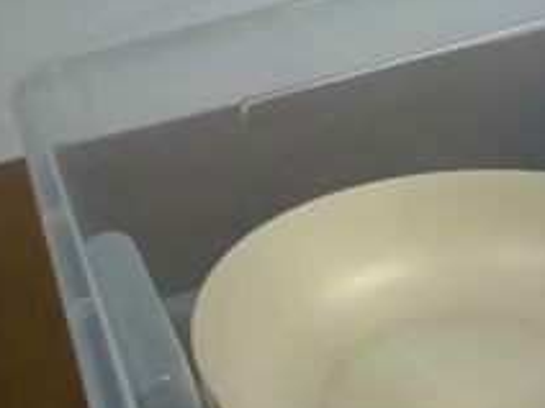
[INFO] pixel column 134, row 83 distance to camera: 14 inches
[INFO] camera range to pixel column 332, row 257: 14 inches
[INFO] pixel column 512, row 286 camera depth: 14 inches
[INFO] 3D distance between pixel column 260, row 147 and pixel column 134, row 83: 3 inches
